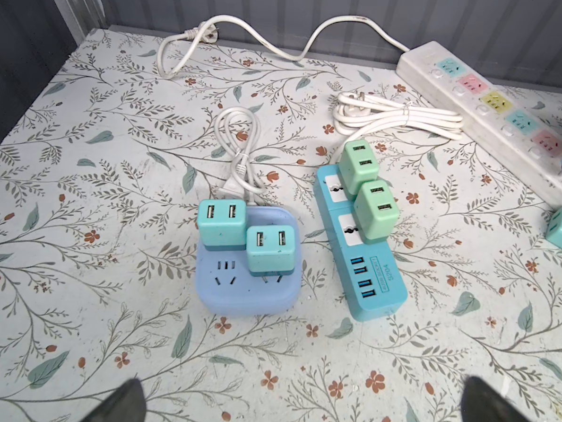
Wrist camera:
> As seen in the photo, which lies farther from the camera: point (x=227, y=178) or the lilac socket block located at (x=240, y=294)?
point (x=227, y=178)
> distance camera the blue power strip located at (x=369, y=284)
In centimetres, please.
29.0 cm
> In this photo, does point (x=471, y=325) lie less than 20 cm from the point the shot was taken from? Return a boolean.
false
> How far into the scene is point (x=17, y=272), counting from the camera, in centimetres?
32.6 cm
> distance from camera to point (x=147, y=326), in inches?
11.8 in
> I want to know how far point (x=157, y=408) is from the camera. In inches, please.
10.5 in
